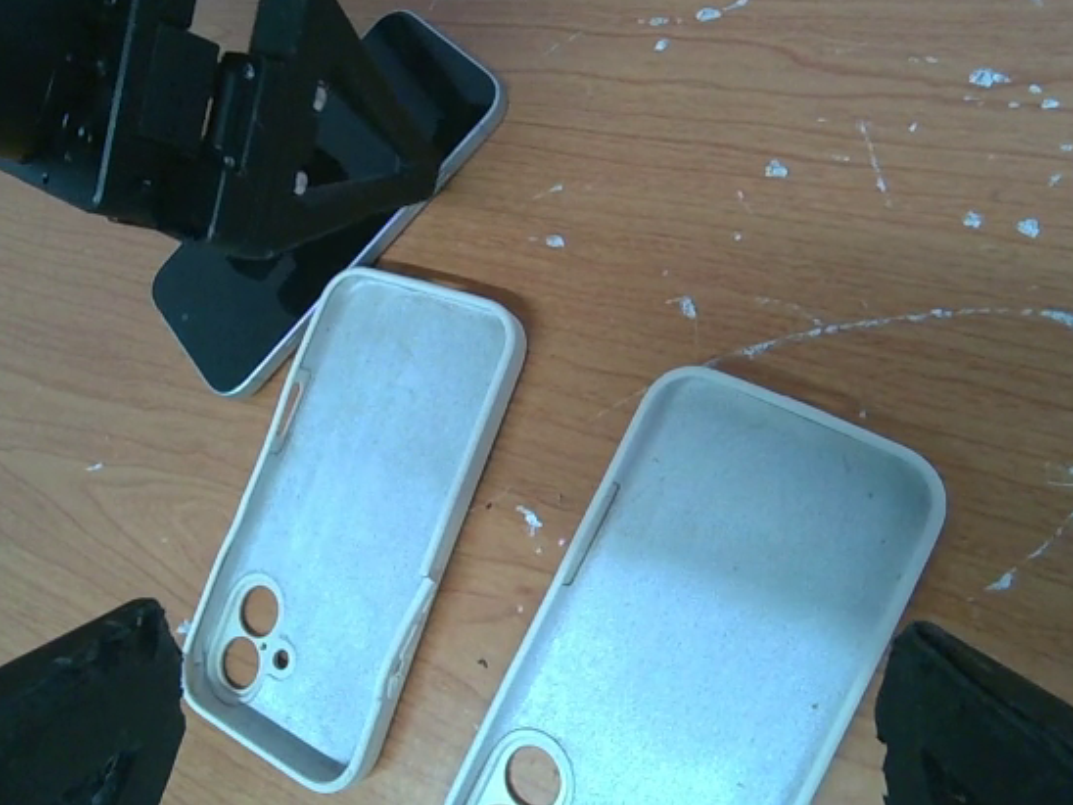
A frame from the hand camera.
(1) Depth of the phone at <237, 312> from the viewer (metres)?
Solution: around 0.275 metres
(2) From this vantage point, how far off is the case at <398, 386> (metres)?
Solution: around 0.250 metres
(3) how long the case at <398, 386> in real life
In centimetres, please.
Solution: around 15.4 centimetres
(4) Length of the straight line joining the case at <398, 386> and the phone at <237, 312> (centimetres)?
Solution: around 7.2 centimetres
